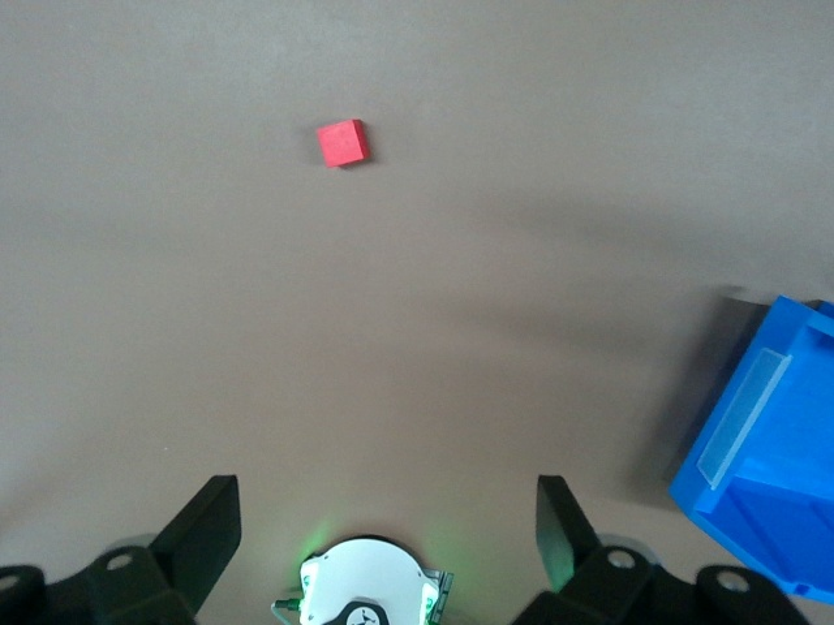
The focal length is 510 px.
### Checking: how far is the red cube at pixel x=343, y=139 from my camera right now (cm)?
44.7

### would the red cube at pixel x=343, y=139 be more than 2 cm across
yes

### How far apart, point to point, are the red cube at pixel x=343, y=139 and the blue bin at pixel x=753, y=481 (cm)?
58.8

